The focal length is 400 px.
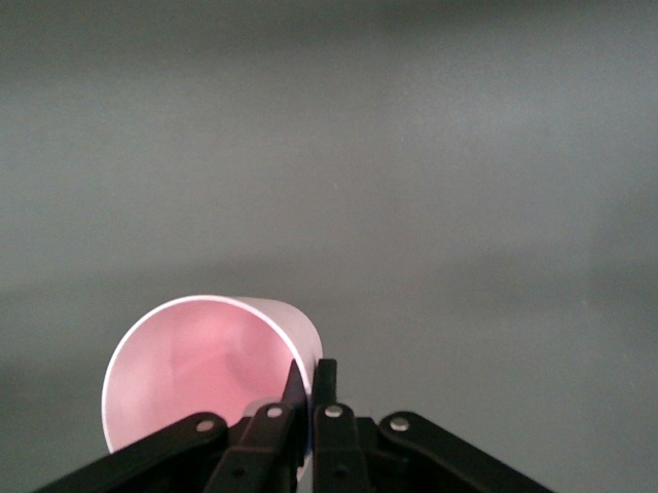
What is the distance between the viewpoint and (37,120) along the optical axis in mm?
426

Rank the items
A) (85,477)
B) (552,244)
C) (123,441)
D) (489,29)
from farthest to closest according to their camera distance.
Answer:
(552,244) > (489,29) > (123,441) > (85,477)

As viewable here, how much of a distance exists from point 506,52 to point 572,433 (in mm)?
448

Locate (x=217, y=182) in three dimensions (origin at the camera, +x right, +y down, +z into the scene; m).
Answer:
(-0.124, -0.072, 0.433)

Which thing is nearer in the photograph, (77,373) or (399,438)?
(399,438)

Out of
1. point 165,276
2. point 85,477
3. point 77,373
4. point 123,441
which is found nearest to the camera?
point 85,477

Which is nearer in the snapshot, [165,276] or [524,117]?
[524,117]

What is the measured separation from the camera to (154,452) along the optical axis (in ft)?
0.330

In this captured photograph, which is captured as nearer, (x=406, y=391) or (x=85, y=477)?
(x=85, y=477)

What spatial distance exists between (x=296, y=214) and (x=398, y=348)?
0.197 meters

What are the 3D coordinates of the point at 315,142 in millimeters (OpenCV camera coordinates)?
(-17, -111, 419)

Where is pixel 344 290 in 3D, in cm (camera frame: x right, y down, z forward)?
(1.5, 4.8, 45.4)

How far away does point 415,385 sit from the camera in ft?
1.564

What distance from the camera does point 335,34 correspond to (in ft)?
1.293

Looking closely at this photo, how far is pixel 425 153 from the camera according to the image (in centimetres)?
41.6

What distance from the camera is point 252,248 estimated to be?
1.468 ft

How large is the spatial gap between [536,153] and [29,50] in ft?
1.765

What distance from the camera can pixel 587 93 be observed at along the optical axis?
396mm

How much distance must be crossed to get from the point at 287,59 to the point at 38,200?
32.2cm

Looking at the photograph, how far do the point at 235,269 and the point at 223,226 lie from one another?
0.051 metres

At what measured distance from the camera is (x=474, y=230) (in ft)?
1.417

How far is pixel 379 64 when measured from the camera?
0.399 meters

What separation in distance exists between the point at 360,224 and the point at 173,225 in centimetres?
21.0
